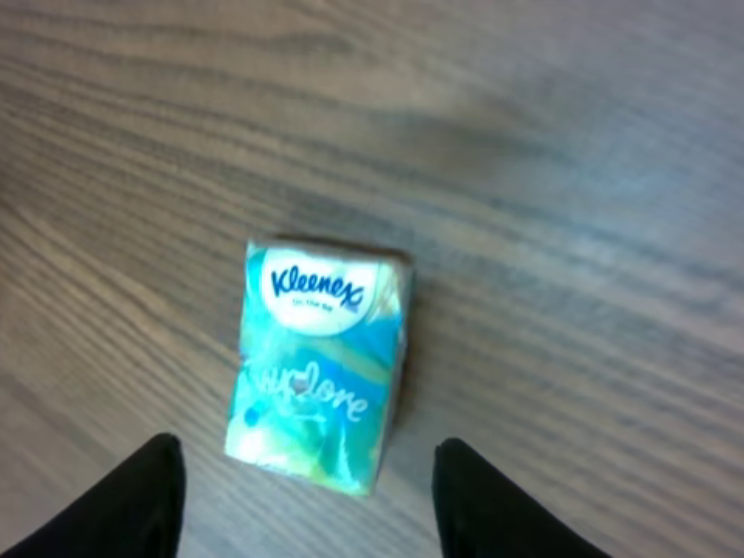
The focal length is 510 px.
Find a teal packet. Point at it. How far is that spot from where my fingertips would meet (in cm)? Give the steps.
Where the fingertips would meet: at (312, 461), depth ≈ 9.5 cm
Teal packet: at (323, 343), depth ≈ 14.5 cm
Ahead = object depth - fingertip depth = 14.5 - 9.5 = 5.0 cm
Right of the fingertips ≈ 0.3 cm
Down from the fingertips ≈ -1.6 cm
Straight-line distance = √(ahead² + right² + down²) = √(5.0² + 0.3² + (-1.6)²) = 5.3 cm
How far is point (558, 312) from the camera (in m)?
0.16
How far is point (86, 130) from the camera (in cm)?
20.3
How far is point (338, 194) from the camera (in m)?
0.18
